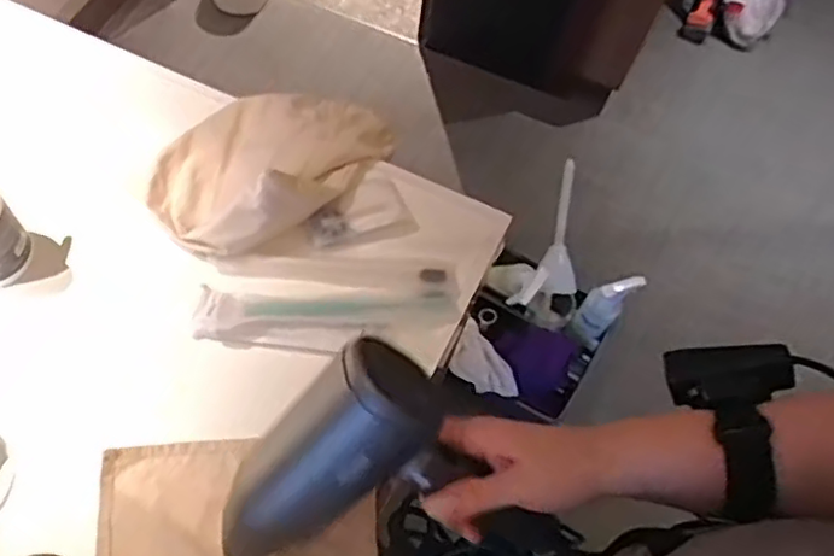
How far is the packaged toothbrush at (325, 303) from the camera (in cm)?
62.0
